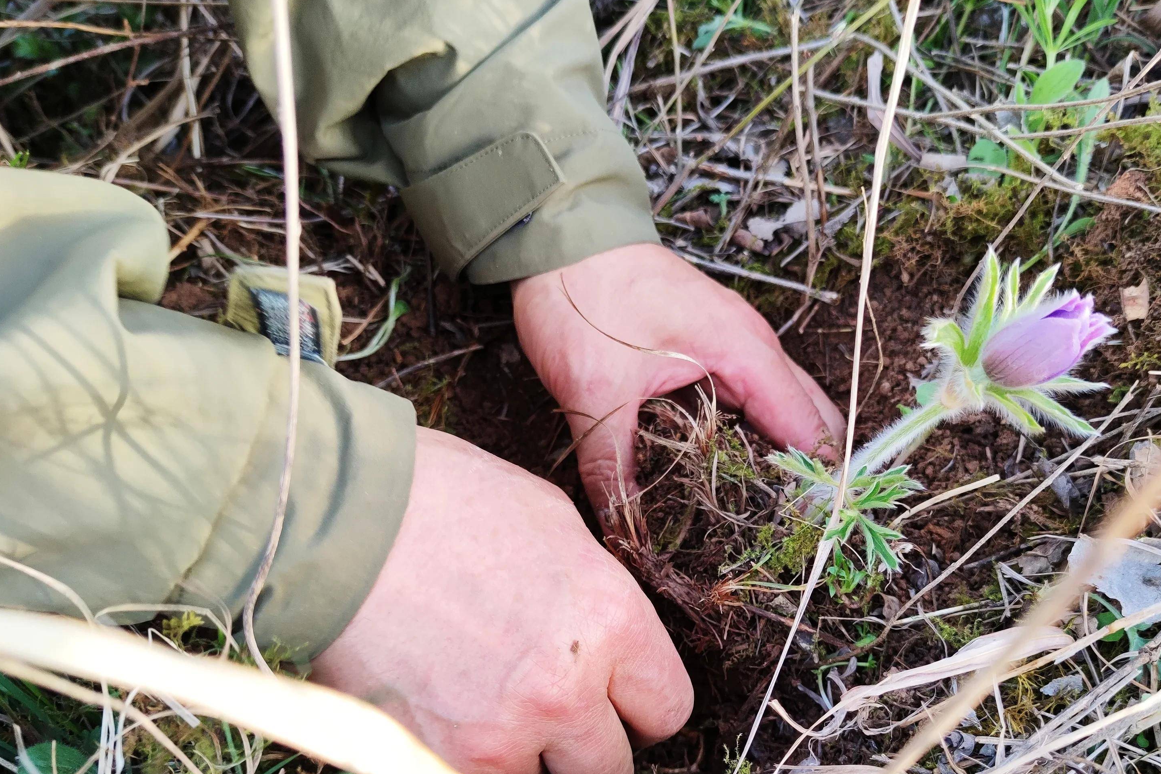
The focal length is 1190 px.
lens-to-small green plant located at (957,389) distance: 432 millimetres.
